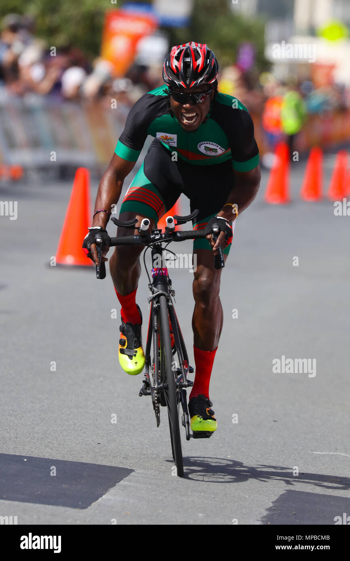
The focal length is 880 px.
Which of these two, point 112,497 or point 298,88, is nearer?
point 112,497

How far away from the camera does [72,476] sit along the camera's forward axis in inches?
174

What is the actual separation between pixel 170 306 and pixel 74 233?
5.46 m

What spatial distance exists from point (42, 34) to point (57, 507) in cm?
3185

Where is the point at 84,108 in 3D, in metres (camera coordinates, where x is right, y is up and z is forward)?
(-1.84, 3.51, 17.98)

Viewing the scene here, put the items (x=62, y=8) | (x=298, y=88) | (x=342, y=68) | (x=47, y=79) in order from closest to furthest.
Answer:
(x=47, y=79) → (x=298, y=88) → (x=62, y=8) → (x=342, y=68)

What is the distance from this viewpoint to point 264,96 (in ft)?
82.9

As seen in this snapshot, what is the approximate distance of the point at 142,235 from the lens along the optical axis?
454cm

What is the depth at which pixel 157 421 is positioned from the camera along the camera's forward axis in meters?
4.80

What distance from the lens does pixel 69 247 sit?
10078mm

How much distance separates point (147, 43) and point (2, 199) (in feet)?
65.8

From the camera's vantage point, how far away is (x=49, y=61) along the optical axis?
17.8m

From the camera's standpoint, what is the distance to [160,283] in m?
4.70

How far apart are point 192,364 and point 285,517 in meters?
3.37

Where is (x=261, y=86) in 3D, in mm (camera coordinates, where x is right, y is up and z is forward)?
(2720, 6106, 27688)

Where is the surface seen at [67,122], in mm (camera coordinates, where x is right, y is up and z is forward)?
(-2132, 3144, 17531)

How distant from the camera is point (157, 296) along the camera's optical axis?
4.65 m

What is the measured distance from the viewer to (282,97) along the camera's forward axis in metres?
24.6

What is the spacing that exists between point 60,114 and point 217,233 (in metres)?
13.4

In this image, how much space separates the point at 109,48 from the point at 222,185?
2287 cm
